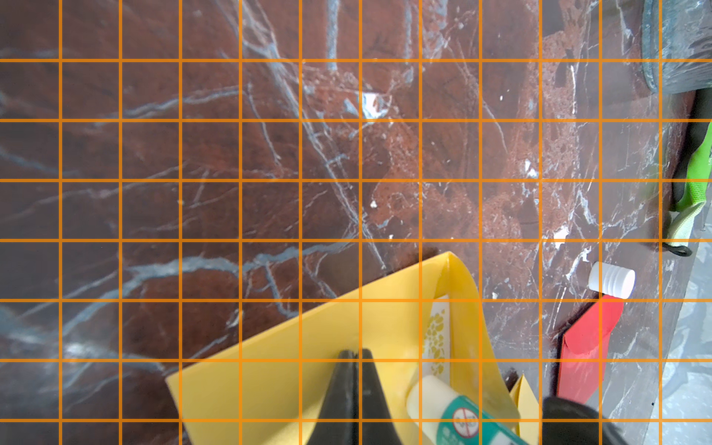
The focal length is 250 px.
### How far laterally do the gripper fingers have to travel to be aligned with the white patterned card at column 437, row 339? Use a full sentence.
The side offset from the fingertips to the white patterned card at column 437, row 339 works out to 0.040 m to the right.

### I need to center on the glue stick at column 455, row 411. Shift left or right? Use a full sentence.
To grasp the glue stick at column 455, row 411, the jaws have to slide right.

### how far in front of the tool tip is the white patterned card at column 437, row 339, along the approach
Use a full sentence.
The fingertips would draw level with the white patterned card at column 437, row 339 after a forward move of 0.022 m.

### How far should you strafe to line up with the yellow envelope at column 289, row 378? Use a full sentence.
Centering the tool tip on the yellow envelope at column 289, row 378 calls for a sideways translation of 0.023 m to the left.

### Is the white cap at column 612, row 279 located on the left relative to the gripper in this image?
nope

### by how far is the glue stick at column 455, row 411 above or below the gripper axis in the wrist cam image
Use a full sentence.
Measured in the wrist cam image, the glue stick at column 455, row 411's vertical distance from the end effector's aim line is 0.021 m down.

